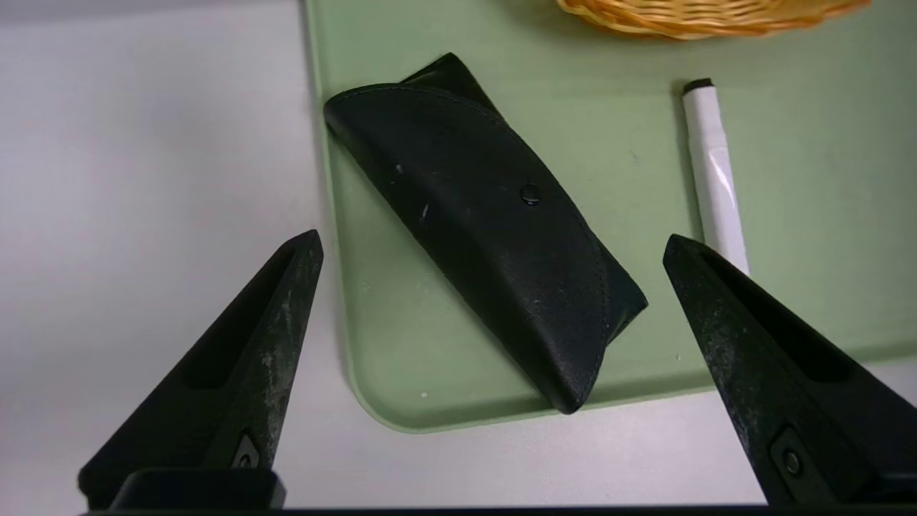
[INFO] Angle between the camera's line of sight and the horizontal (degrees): 86 deg
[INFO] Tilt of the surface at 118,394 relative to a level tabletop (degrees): 0 deg
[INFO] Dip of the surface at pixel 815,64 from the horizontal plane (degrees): 0 deg
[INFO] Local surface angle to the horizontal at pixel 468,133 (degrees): 13 deg
